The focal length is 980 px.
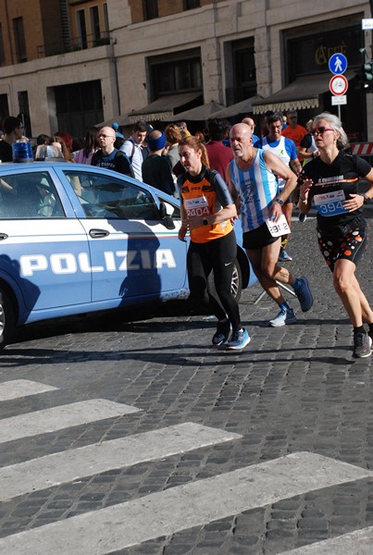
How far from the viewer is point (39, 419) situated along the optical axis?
20.5 ft

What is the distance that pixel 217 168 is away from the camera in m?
11.3

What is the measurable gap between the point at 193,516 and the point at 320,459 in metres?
0.95

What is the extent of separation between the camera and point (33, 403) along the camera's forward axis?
665cm

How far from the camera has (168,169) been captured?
37.6 feet

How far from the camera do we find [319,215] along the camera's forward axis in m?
7.46

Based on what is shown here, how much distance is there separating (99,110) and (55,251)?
3361 centimetres

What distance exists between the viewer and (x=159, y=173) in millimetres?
11539

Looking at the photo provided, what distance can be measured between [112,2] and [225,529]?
37.2 metres

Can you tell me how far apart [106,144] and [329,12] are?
19437 mm

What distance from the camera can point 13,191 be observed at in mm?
8320

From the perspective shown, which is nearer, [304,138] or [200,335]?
[200,335]

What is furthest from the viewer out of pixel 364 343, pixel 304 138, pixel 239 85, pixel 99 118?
pixel 99 118

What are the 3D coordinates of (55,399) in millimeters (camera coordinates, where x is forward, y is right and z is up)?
(6734, -896, -835)

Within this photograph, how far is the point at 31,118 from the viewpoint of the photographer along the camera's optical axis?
150ft

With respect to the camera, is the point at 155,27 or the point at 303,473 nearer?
the point at 303,473

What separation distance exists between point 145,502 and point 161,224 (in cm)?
488

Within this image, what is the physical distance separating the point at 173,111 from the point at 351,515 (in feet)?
105

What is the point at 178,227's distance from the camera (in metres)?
9.37

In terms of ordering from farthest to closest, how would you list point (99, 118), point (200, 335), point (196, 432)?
point (99, 118) > point (200, 335) > point (196, 432)

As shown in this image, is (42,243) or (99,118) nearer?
(42,243)

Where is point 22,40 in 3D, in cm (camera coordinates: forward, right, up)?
(4669, -780, 1130)

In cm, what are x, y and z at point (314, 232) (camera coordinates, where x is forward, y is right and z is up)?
(1678, 218, 77)
